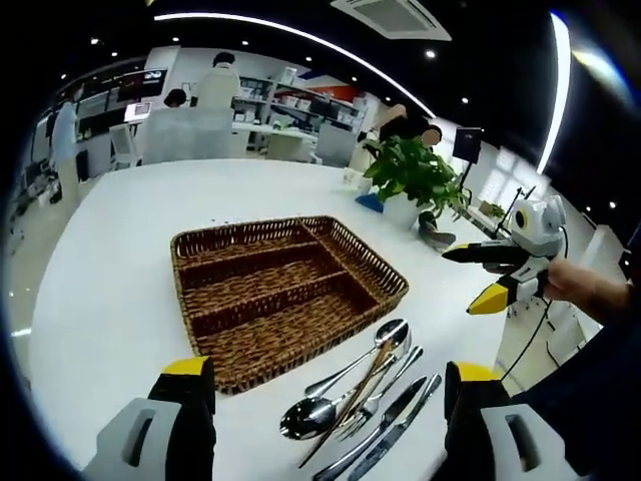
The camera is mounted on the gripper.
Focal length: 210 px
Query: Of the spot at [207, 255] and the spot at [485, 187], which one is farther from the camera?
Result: The spot at [485, 187] is the farther one.
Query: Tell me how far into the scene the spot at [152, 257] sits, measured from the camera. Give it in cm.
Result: Approximately 27.5 cm.
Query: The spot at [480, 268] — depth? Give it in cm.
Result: Approximately 73.9 cm.
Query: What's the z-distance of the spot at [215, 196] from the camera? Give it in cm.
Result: About 50.1 cm from the camera.
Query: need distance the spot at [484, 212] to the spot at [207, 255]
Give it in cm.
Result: About 429.8 cm, straight-line.
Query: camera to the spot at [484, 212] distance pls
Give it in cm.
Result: Maybe 318.1 cm.
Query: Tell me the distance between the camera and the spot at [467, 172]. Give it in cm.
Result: Roughly 176.6 cm.
